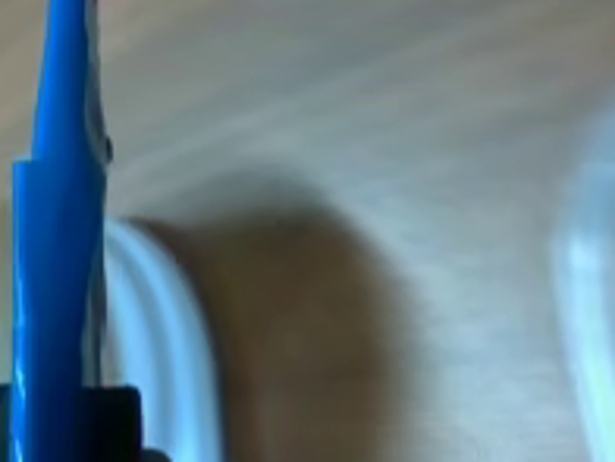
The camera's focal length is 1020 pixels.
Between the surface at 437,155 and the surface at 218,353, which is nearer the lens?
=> the surface at 437,155
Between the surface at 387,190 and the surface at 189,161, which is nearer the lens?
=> the surface at 387,190
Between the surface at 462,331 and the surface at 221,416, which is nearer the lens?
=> the surface at 462,331
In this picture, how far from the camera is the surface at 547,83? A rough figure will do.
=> 30 centimetres
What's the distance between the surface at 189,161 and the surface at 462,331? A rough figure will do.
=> 14 centimetres
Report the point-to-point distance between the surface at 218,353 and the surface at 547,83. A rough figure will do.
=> 15 centimetres
